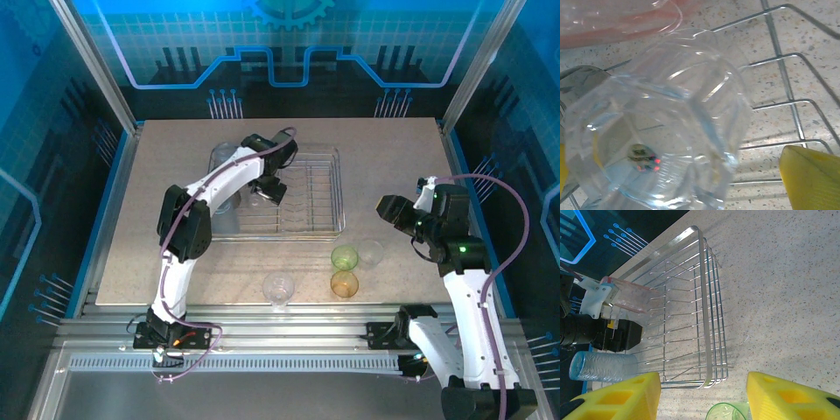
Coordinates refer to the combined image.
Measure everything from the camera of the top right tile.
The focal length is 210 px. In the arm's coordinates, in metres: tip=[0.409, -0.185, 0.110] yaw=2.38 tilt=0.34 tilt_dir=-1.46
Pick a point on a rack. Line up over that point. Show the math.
Rack: pixel (779, 46)
Spot straight below the gripper: (702, 93)
Offset right in the picture ≈ 0.055 m
Offset up in the picture ≈ 0.040 m
Picture right, in the arm's axes = (cos(yaw), sin(yaw)) = (cos(2.38), sin(2.38)) = (-0.724, 0.690)
Picture up, in the arm's axes = (-sin(yaw), cos(yaw)) = (-0.690, -0.724)
Move = offset right × picture right + offset up × picture up = 0.055 × (-0.724, 0.690) + 0.040 × (-0.690, -0.724) = (-0.067, 0.009) m
Goal = tip + move = (0.409, -0.185) + (-0.067, 0.009) = (0.342, -0.176) m
Length of the move = √((-0.067)² + 0.009²) = 0.068 m
Lined up before the move (within 0.02 m)? 0.068 ≥ 0.02, so no
